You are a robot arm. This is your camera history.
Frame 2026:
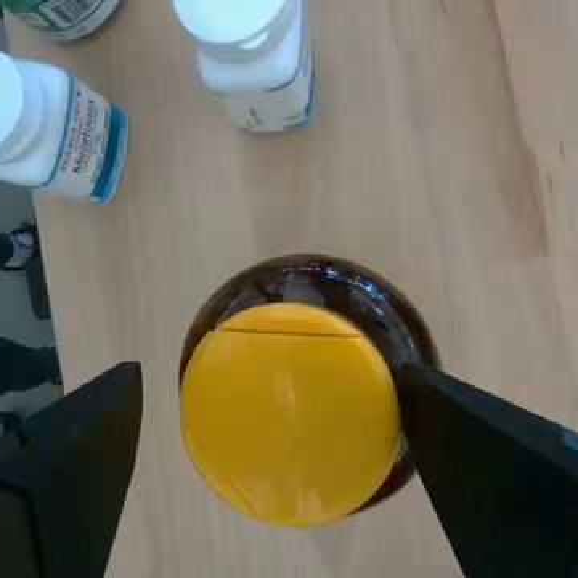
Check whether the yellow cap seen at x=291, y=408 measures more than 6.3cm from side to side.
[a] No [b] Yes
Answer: [a]
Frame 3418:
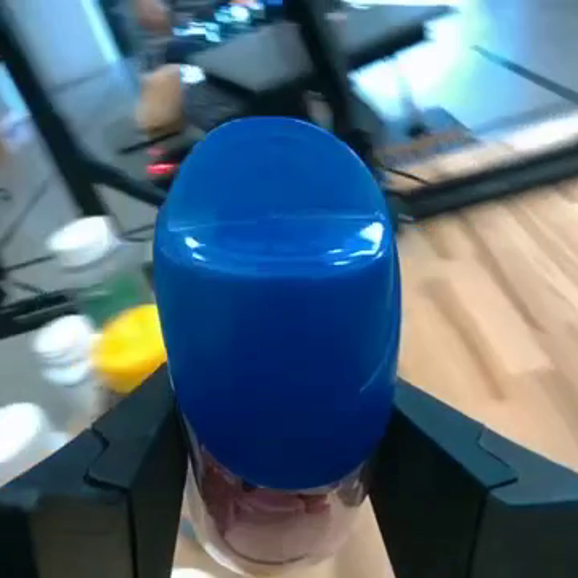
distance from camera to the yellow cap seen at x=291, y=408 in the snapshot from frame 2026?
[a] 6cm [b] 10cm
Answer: [b]
